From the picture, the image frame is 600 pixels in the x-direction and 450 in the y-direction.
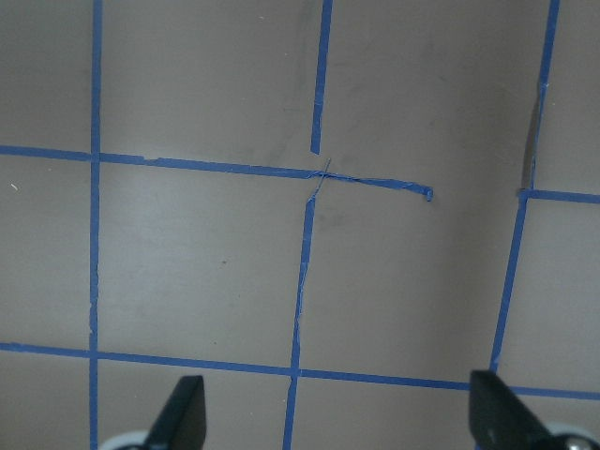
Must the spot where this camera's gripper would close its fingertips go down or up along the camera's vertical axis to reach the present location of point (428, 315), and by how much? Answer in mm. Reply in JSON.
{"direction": "down", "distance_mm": 47}

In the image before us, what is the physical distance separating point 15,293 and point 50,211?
0.11 meters

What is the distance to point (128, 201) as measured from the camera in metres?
0.49

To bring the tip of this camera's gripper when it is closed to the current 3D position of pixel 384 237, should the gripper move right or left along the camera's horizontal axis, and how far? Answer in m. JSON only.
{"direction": "right", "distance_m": 0.083}

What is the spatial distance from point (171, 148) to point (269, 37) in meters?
0.16

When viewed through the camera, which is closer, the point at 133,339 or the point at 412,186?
the point at 412,186

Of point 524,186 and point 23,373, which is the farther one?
point 23,373

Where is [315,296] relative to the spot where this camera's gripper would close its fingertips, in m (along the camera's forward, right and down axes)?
(0.349, 0.004, 0.024)

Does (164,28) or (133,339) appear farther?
(133,339)

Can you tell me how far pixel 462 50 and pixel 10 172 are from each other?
51.7 centimetres

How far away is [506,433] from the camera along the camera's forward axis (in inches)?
4.67

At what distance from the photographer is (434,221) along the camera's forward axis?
49.2cm

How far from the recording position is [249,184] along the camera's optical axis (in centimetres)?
48.9

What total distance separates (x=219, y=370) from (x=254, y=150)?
0.874 feet

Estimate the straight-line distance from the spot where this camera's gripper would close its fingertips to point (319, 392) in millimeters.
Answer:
395

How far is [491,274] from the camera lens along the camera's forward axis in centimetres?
50.1

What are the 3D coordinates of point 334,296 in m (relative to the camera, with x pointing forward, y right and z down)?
(0.509, 0.038, 0.082)

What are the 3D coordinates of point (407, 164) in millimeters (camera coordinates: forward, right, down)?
(482, 117, -69)

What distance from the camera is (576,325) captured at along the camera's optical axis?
51.0cm

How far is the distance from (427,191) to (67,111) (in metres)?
0.41

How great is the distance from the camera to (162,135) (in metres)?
0.48

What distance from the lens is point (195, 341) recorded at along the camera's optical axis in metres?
0.52

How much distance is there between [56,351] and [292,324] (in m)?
0.29

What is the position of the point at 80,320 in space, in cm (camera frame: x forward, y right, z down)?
(51.8, -26.4, 11.2)

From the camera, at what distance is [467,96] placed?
469mm
